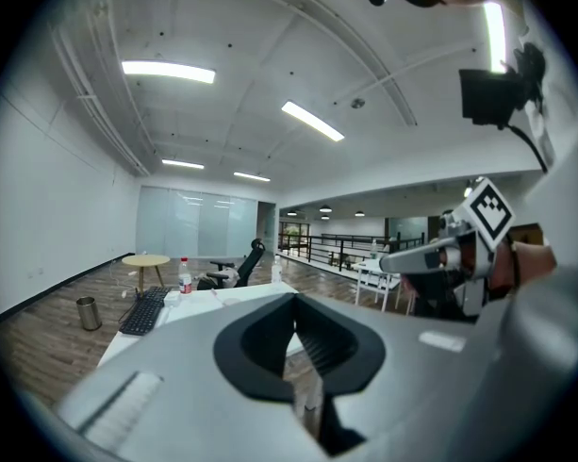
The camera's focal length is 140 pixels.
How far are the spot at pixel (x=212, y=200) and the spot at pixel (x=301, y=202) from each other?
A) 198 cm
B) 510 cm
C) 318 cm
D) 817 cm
C
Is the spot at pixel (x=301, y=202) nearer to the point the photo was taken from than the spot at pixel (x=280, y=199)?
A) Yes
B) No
A
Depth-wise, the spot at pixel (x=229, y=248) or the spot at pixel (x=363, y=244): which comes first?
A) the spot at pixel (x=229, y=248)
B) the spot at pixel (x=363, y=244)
B
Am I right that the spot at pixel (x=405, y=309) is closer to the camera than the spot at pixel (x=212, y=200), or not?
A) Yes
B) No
A
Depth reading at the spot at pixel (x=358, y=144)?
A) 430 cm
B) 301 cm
B
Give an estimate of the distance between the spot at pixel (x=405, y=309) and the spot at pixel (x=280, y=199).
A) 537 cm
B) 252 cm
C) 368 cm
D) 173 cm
A
